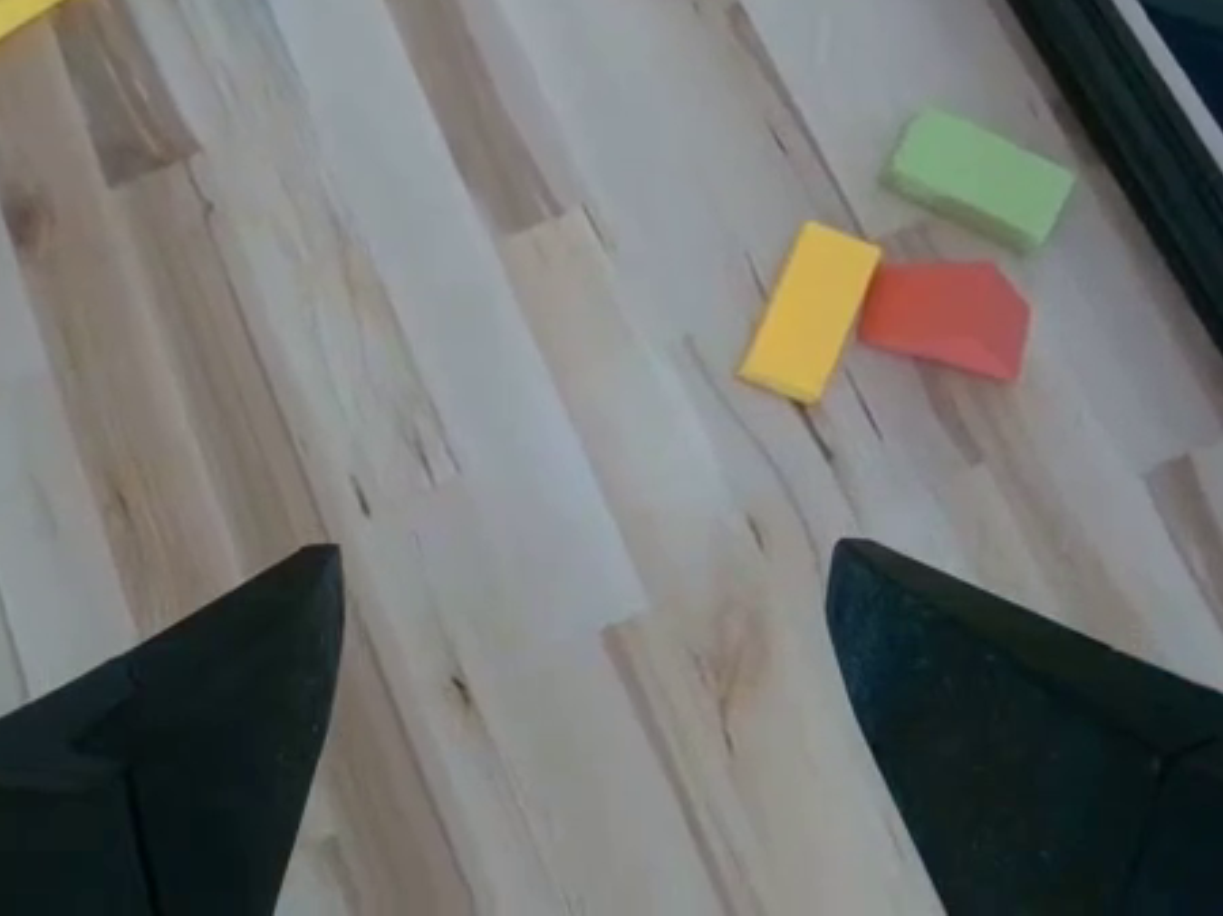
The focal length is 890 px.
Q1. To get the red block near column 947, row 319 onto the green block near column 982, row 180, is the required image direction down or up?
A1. Up.

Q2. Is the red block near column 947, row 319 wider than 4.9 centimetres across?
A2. No.

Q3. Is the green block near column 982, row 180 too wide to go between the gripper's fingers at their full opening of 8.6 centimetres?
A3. No.

